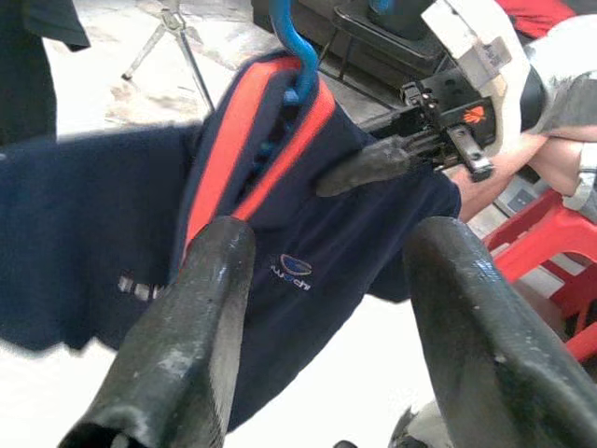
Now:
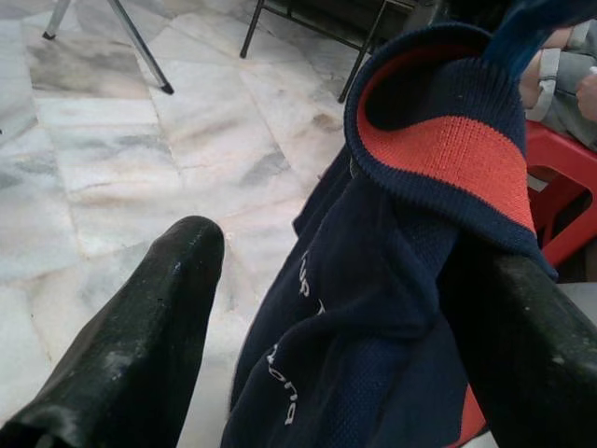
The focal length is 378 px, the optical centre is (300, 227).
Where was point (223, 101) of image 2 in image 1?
hidden
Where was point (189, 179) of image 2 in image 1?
hidden
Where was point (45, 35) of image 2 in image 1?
[123, 76]
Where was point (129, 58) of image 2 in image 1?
[191, 102]
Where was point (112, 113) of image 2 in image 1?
hidden
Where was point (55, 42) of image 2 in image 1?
[131, 83]
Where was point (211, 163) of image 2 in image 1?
hidden
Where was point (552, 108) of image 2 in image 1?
[591, 199]
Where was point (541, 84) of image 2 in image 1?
[581, 176]
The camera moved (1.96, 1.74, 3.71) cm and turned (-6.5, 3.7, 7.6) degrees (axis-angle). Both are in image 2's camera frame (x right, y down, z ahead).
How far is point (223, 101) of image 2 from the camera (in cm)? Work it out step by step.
Match in image 1: hidden, so can't triangulate
Depth ≈ 118.2 cm
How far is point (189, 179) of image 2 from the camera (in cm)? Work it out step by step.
Match in image 1: hidden, so can't triangulate
Depth ≈ 98.0 cm
